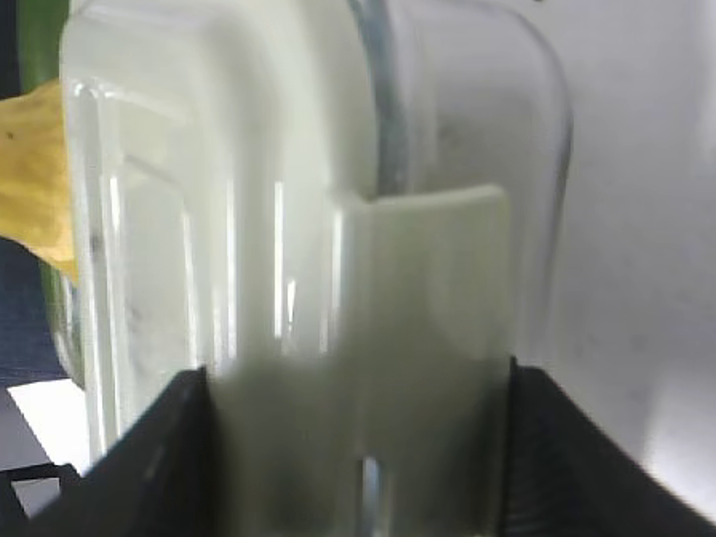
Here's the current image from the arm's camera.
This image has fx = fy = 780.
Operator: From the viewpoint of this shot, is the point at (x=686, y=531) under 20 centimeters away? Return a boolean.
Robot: true
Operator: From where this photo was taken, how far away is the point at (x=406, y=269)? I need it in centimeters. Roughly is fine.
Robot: 9 centimeters or so.
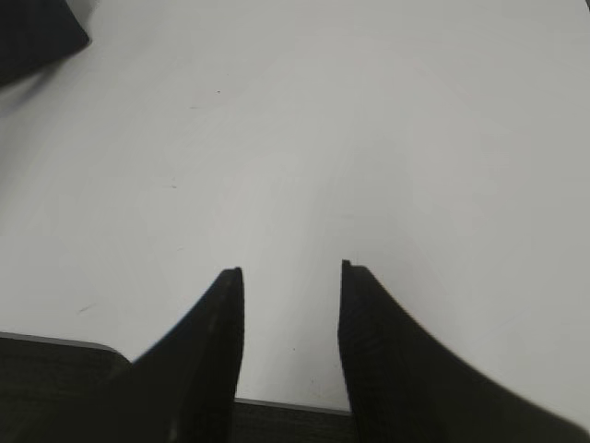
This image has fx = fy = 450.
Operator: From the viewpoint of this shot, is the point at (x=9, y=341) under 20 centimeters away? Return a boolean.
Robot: false
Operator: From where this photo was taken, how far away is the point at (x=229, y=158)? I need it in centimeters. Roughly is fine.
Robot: 43 centimeters or so.
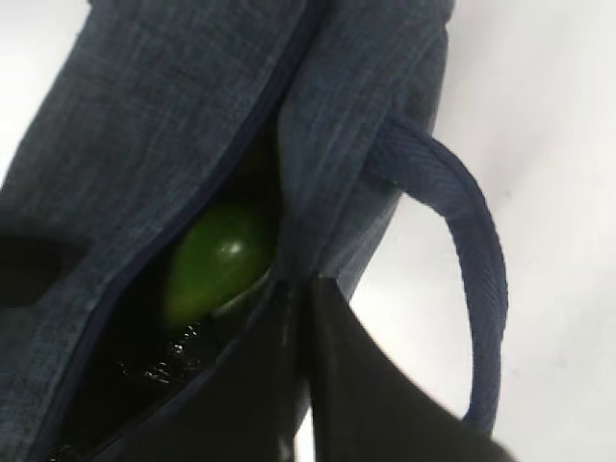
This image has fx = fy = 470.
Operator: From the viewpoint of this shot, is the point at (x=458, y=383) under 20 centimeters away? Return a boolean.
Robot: false
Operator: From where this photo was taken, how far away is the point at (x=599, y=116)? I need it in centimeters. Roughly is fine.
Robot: 32 centimeters or so.
